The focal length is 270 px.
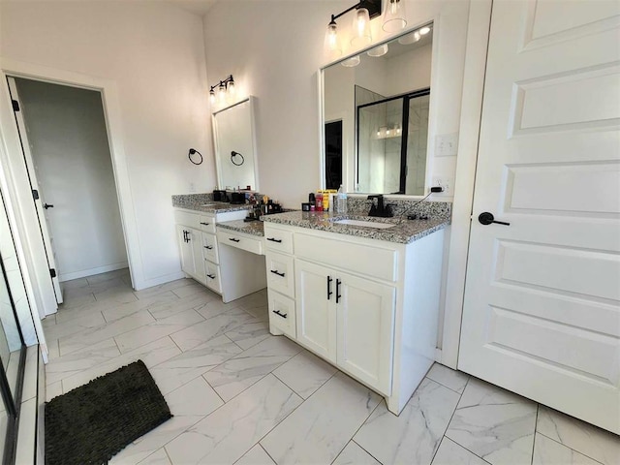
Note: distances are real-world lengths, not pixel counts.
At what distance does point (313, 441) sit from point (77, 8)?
372 centimetres

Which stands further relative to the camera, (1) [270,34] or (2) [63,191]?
(2) [63,191]

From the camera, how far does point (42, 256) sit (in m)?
2.46

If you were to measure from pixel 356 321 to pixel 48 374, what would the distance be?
6.38ft

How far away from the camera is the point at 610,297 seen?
114 centimetres

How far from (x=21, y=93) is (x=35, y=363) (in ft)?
9.71

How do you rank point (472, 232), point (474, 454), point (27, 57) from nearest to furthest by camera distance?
point (474, 454), point (472, 232), point (27, 57)

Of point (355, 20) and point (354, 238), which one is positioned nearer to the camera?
point (354, 238)

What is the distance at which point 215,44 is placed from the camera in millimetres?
2994

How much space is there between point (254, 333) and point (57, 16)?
122 inches

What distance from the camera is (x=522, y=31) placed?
3.92ft

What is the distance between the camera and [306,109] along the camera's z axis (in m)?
2.24

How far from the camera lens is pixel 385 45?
5.54 ft

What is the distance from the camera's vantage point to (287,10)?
2191 millimetres

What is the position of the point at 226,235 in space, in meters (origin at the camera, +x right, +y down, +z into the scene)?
(-0.72, 0.03, 2.36)

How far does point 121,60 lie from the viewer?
104 inches

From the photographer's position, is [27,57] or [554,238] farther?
[27,57]

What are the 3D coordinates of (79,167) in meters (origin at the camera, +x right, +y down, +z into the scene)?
(-2.78, -0.79, 3.30)

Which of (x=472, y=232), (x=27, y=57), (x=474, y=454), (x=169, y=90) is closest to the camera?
(x=474, y=454)

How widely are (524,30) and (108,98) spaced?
320cm

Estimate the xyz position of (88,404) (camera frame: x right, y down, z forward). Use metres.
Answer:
(-1.18, 0.92, 1.46)

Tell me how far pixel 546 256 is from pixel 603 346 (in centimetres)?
43

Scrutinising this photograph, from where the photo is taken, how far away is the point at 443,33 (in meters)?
1.44
